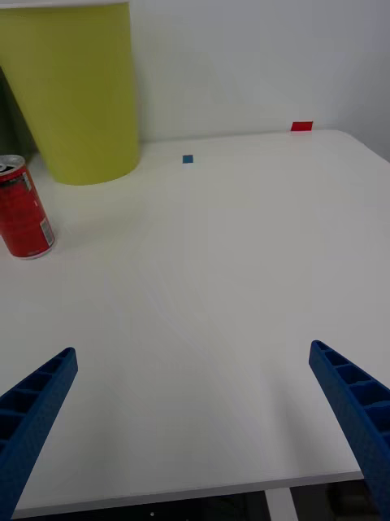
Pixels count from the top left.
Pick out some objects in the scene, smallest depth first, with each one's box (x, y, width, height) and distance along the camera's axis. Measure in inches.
- red soda can: [0, 155, 54, 104], 13.5 in
- yellow-green bin: [0, 3, 139, 182], 15.9 in
- blue tape square: [183, 155, 10, 9], 22.9 in
- red tape piece: [291, 121, 23, 11], 26.4 in

